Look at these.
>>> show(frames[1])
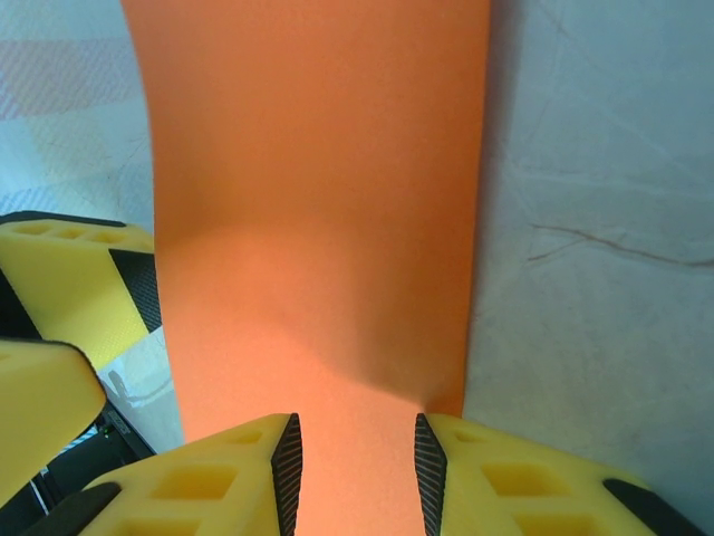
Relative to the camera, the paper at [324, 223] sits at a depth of 0.087 m.
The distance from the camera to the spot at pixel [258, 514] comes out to 0.059 m.
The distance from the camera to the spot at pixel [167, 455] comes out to 0.071 m.
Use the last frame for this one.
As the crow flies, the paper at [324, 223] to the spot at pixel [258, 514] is 0.051 m.
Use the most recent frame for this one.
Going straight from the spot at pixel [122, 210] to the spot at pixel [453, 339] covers 0.160 m.
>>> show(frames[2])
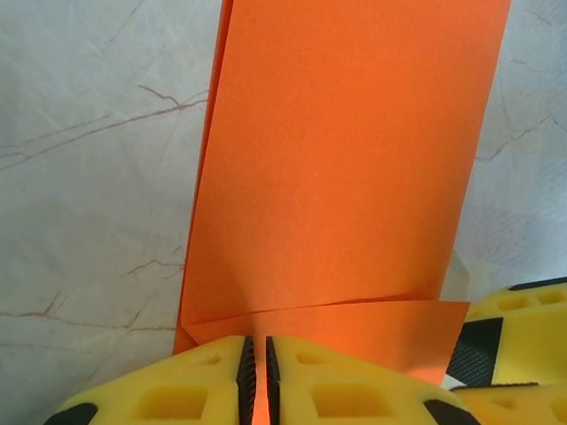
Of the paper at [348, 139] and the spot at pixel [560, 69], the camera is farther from the spot at pixel [560, 69].
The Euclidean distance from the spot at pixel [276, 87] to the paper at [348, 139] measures 0.025 m.
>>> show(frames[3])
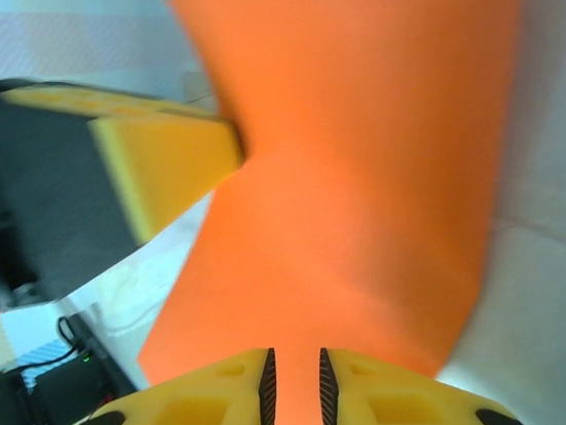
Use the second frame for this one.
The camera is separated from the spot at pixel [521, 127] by 0.165 m.
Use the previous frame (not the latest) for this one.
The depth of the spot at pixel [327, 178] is 0.099 m.
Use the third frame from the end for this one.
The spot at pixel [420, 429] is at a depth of 0.087 m.
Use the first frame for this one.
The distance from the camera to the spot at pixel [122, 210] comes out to 0.183 m.
